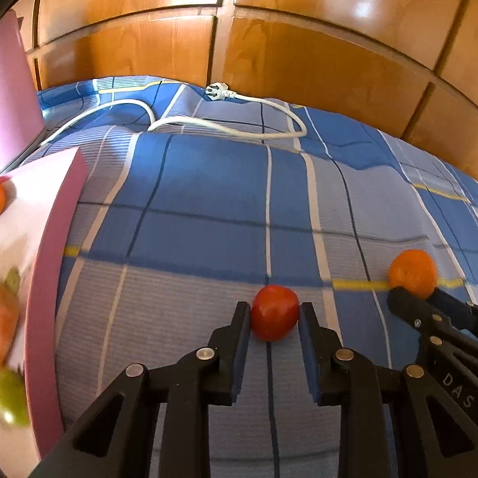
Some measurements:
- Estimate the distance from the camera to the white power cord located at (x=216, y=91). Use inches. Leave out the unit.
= 11.8
